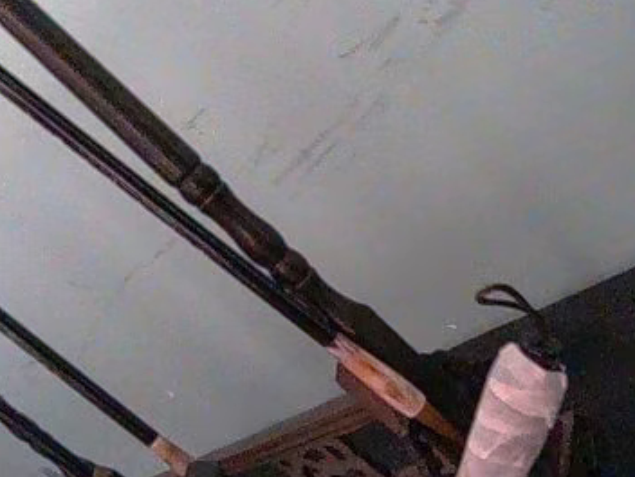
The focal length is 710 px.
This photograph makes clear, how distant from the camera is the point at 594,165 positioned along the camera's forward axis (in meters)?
0.355

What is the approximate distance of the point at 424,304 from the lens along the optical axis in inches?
18.01

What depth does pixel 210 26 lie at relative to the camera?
1.249ft

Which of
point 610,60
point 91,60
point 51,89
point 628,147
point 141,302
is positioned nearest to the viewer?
point 91,60

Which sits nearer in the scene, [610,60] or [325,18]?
[610,60]

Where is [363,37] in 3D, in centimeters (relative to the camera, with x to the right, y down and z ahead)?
(2.3, -10.0, 35.5)

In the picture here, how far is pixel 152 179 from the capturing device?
1.541ft

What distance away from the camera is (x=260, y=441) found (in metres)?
0.312

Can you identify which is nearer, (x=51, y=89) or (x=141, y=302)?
(x=51, y=89)

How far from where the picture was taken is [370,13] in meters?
0.345

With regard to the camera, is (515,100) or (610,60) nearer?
(610,60)

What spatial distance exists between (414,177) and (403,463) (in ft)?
0.542

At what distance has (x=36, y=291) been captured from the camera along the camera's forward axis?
2.003 feet

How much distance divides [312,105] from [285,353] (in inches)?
8.85

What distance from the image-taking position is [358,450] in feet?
0.960

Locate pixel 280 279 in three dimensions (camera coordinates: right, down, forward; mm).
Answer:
(-12, 13, 231)

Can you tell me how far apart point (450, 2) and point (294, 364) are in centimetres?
31.3

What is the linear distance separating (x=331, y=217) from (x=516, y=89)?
0.142 meters

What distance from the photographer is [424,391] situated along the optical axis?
0.790 feet

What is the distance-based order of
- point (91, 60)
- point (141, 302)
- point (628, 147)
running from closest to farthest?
point (91, 60)
point (628, 147)
point (141, 302)

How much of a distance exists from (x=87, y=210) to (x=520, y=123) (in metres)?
0.315

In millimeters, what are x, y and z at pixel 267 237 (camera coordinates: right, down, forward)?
(-16, 0, 231)

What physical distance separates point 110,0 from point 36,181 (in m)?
0.177
